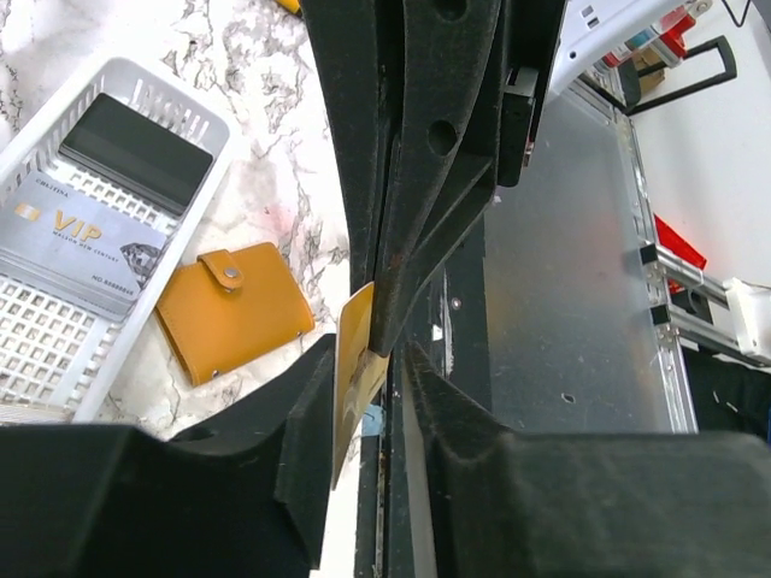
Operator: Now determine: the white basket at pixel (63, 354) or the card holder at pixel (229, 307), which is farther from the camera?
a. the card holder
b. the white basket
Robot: a
